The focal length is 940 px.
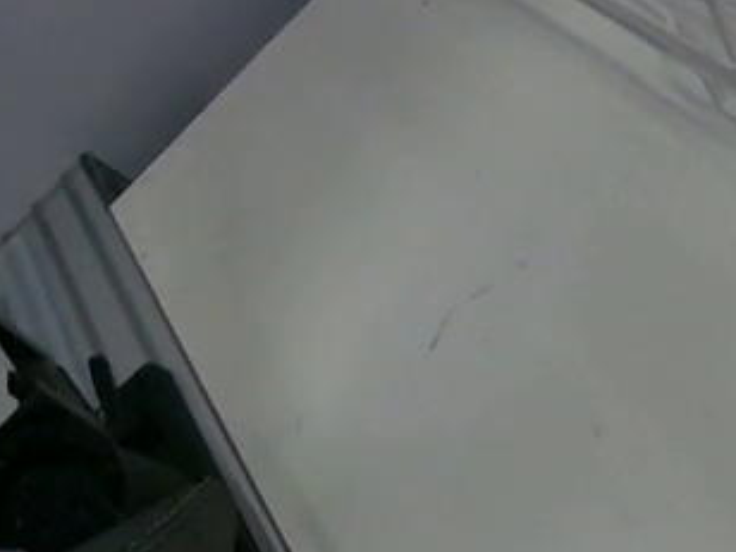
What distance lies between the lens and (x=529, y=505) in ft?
1.250

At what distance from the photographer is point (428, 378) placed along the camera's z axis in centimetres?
43.8

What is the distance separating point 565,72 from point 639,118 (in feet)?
0.180

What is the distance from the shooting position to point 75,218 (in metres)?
0.643

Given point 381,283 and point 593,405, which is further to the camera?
point 381,283

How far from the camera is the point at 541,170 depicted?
45.4 cm

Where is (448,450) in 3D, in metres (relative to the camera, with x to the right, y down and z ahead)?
(0.036, 0.078, 0.415)

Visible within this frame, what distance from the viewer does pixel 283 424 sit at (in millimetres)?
477

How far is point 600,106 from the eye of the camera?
45.1 cm

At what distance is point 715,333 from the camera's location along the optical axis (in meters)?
0.367

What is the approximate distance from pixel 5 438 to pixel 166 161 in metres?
0.299

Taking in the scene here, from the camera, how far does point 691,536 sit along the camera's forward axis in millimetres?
337

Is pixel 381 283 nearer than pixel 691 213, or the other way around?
pixel 691 213

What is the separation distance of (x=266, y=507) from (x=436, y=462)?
3.87 inches

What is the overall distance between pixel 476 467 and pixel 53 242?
14.28 inches

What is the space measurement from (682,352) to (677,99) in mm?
126

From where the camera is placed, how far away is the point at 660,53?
0.445 m

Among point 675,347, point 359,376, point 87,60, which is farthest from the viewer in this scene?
point 87,60

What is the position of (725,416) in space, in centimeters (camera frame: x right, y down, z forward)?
(13.9, 5.4, 35.0)

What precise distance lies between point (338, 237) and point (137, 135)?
0.224m

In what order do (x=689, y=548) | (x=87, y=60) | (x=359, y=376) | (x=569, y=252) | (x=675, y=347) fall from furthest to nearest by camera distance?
(x=87, y=60) → (x=359, y=376) → (x=569, y=252) → (x=675, y=347) → (x=689, y=548)

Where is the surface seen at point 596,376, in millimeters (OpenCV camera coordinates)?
(97, 42, 390)
